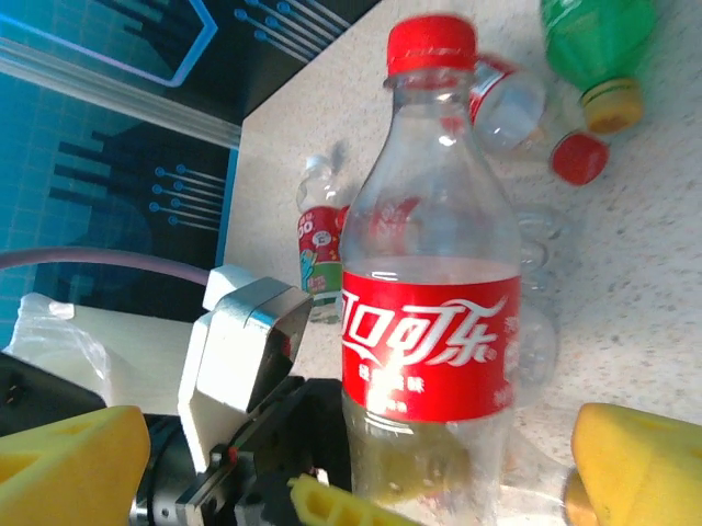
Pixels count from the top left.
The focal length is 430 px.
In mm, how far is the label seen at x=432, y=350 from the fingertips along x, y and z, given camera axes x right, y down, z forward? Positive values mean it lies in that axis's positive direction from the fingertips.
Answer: 23, -9, 39
